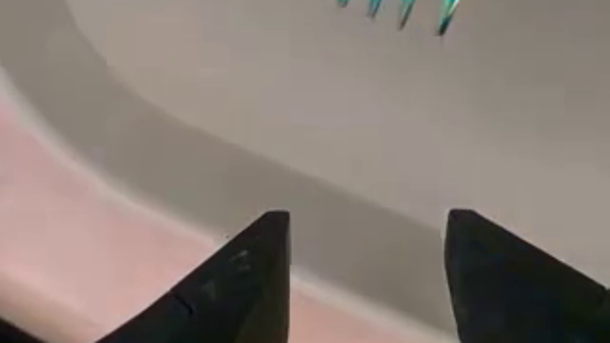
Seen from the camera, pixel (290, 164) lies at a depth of 6.6in.
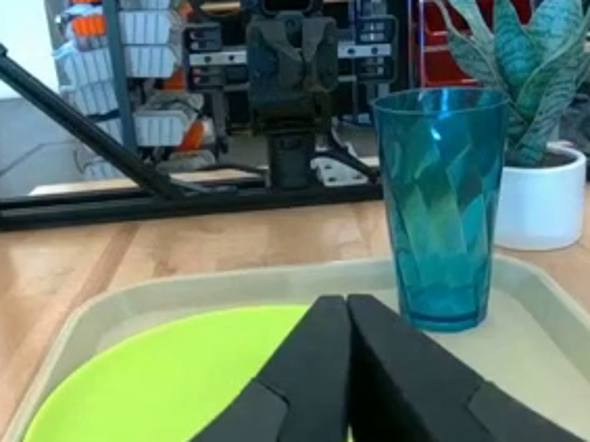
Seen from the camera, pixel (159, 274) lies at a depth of 22.5in.
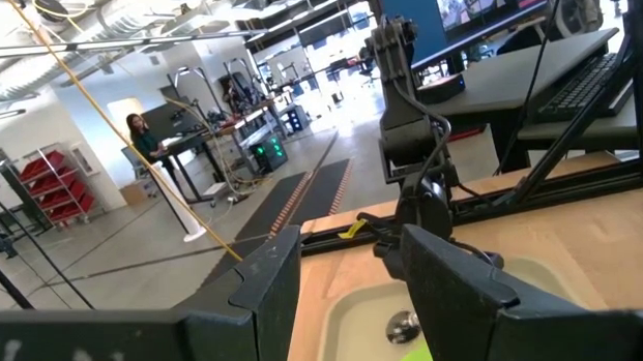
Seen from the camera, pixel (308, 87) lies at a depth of 212.6in.
